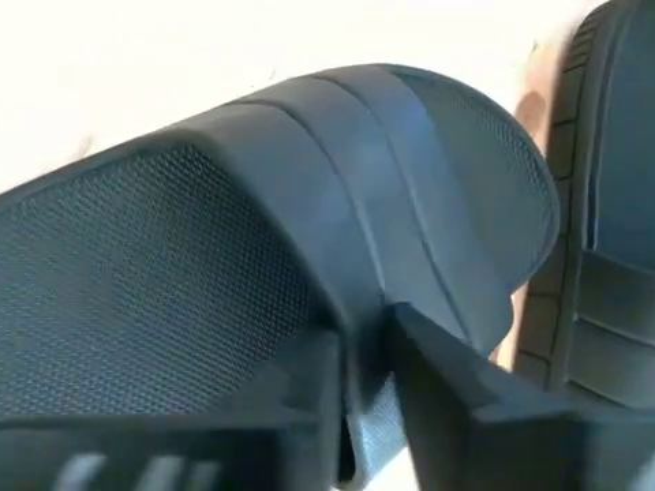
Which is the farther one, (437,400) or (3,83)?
(3,83)

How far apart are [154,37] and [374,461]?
0.138 meters

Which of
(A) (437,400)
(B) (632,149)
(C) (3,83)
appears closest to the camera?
(A) (437,400)

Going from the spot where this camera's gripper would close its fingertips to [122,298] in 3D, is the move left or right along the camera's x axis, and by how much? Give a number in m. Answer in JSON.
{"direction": "left", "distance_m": 0.057}

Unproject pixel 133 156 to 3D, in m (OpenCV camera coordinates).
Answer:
(-0.043, -0.020, 0.099)

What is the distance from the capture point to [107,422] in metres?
0.035

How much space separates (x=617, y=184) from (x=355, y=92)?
14.3cm

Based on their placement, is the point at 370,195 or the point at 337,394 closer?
the point at 337,394

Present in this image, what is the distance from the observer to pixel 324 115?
104 mm

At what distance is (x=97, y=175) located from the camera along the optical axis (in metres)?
0.100

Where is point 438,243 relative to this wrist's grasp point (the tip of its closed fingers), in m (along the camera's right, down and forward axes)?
(0.018, -0.019, 0.004)

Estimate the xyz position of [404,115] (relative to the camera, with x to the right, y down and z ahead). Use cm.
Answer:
(2.0, -3.4, 11.5)

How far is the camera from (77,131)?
5.22 inches

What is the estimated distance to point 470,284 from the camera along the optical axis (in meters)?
0.120

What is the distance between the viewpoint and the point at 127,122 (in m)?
0.138

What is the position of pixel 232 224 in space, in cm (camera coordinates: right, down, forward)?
(-2.0, -0.5, 9.6)

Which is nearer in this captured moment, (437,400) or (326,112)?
(437,400)

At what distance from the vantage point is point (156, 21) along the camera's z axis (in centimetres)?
14.0

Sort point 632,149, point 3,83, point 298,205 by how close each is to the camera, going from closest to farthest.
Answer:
1. point 298,205
2. point 3,83
3. point 632,149

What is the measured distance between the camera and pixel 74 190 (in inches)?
3.96

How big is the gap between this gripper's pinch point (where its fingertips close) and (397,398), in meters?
0.021

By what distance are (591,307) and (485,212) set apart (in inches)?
3.07

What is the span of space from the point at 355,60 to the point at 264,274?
0.106 meters

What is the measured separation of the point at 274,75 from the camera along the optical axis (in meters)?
0.155

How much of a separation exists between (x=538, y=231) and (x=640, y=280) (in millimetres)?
56

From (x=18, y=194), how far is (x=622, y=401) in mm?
206

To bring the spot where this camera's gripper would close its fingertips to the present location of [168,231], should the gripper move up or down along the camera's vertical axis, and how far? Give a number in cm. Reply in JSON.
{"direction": "up", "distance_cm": 2.2}
